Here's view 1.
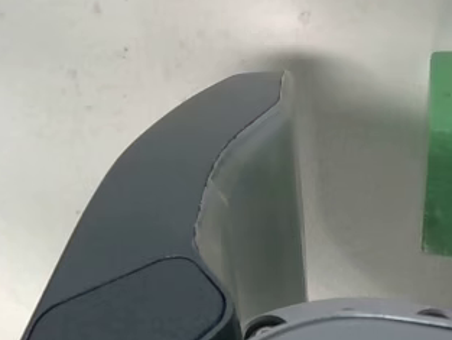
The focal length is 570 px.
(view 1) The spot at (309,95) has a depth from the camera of 17.1 cm.
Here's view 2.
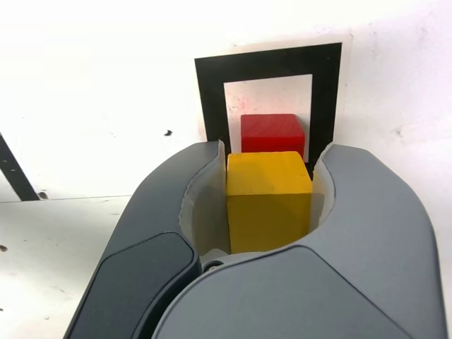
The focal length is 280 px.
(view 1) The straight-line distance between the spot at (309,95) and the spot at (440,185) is 5.5 cm.
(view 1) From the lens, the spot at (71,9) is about 17.8 cm away.
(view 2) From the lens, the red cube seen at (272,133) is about 17.7 cm away.
